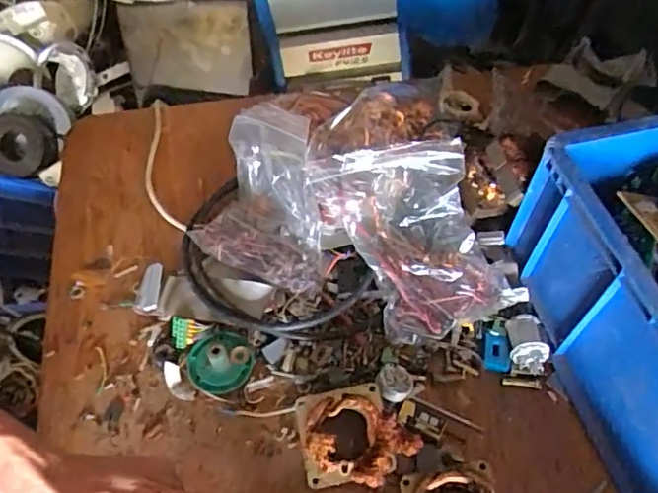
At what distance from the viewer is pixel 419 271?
0.591m

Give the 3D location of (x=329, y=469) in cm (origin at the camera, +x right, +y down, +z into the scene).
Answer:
(0.1, 20.3, 52.4)

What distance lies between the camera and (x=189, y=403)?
589 millimetres

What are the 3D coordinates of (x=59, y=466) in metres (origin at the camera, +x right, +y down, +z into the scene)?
(-0.167, 0.137, 0.359)

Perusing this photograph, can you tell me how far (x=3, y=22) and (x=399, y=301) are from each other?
1.141 meters

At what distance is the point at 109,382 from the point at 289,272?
220 millimetres

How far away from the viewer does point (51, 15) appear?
1.251 meters

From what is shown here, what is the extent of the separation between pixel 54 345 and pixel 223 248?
0.215m

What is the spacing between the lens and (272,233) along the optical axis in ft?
2.159

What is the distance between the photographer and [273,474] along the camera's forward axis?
0.556 m

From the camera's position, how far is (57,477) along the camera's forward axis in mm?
353

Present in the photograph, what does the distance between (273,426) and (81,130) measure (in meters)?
0.540

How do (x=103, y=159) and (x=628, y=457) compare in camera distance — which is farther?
(x=103, y=159)

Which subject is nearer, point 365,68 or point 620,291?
point 620,291

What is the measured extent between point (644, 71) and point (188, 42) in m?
0.826

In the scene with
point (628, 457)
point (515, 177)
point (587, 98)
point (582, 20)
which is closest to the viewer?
point (628, 457)

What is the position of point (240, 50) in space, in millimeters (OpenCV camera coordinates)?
(-178, -393, 1158)

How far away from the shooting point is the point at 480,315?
62.0 cm

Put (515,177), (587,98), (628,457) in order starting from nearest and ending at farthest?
(628,457), (515,177), (587,98)

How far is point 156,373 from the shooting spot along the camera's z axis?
0.609 m

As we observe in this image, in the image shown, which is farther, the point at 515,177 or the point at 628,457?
the point at 515,177

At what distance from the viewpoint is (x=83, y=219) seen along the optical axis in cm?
74.6

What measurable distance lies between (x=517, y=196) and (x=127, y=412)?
1.516 feet
